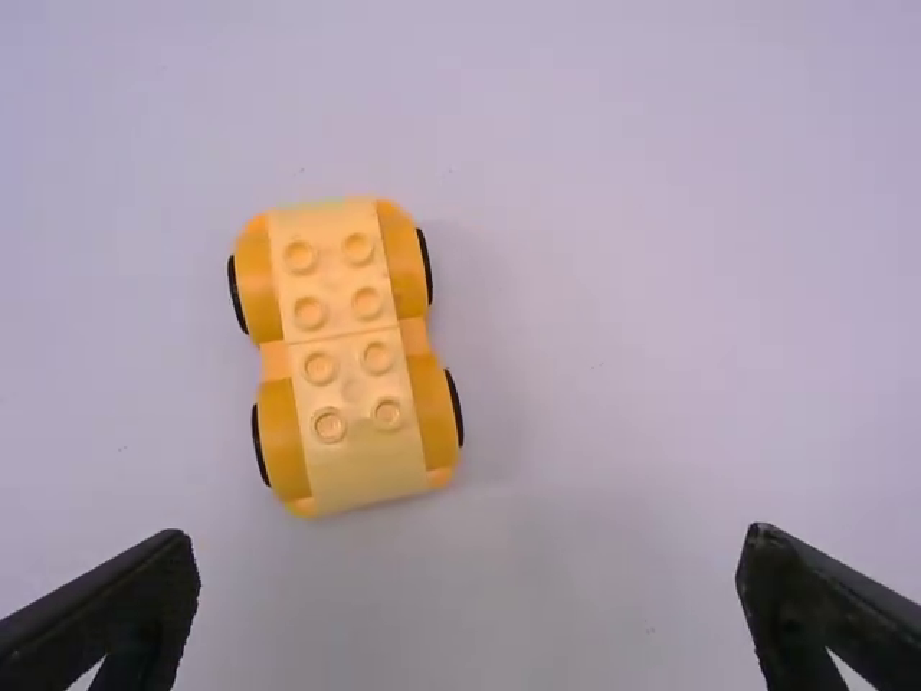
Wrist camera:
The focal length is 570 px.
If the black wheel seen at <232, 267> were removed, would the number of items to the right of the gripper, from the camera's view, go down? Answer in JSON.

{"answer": "no"}

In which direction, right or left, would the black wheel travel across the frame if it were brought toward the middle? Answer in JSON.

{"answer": "right"}

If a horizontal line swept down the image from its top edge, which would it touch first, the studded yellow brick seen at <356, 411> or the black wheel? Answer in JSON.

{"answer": "the black wheel"}

